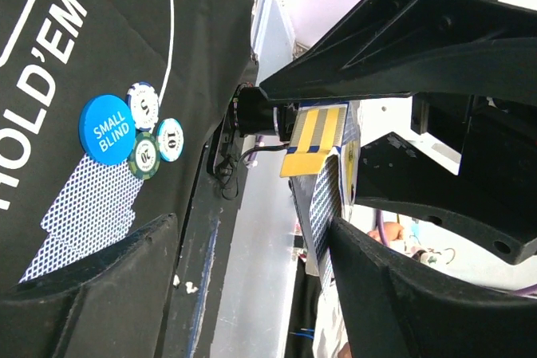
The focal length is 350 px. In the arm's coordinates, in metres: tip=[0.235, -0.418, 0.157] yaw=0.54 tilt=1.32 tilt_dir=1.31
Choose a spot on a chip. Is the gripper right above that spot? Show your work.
Chip: at (141, 96)
Going straight down, the gripper lands at: (25, 198)
Gap right in the image ~ 0.102 m
Gap up in the image ~ 0.067 m
Image right, in the arm's axes = (cos(yaw), sin(yaw)) = (cos(0.54), sin(0.54)) = (0.858, 0.514)
Image up, in the arm's axes = (-sin(yaw), cos(yaw)) = (-0.514, 0.858)
Move = gap right * image right + gap up * image up = 0.102 * (0.858, 0.514) + 0.067 * (-0.514, 0.858) = (0.053, 0.110) m
Goal = tip + move = (0.235, -0.418) + (0.053, 0.110) = (0.288, -0.308) m
Distance to move = sqrt(0.053**2 + 0.110**2) = 0.122 m
Lined up (within 0.02 m)? 0.122 >= 0.02, so no
